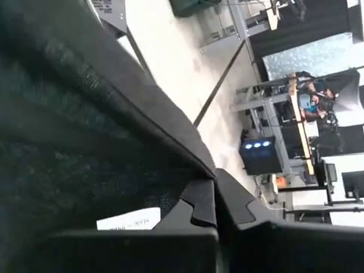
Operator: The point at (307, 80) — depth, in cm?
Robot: Somewhere near 355.9cm.
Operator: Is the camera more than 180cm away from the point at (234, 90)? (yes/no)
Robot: Yes.
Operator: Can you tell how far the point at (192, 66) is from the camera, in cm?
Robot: The depth is 271.3cm.
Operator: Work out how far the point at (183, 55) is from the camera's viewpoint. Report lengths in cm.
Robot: It's roughly 257.5cm from the lens.
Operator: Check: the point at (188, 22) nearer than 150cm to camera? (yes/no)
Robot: No.
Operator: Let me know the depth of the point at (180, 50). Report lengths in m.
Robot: Roughly 2.546m.
